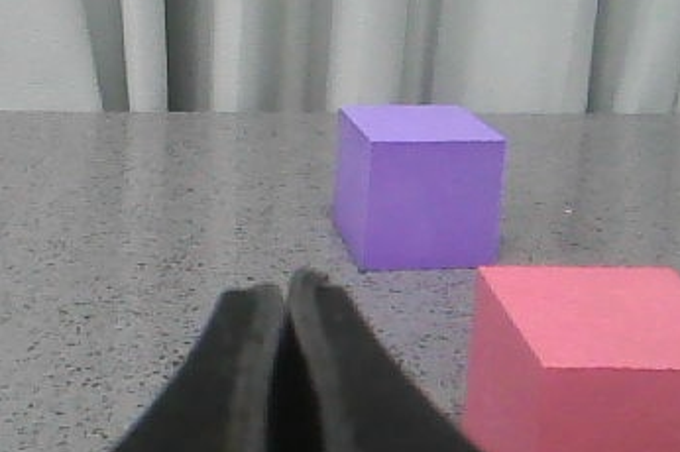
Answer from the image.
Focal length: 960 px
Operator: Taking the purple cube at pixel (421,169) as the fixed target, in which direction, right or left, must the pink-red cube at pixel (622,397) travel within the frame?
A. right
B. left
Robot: B.
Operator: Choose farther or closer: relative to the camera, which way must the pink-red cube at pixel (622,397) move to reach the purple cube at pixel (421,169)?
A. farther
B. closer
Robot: A.
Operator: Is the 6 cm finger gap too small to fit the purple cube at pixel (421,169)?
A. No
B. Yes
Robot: B.
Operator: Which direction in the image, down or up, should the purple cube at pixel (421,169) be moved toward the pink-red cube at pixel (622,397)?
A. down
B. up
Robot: A.
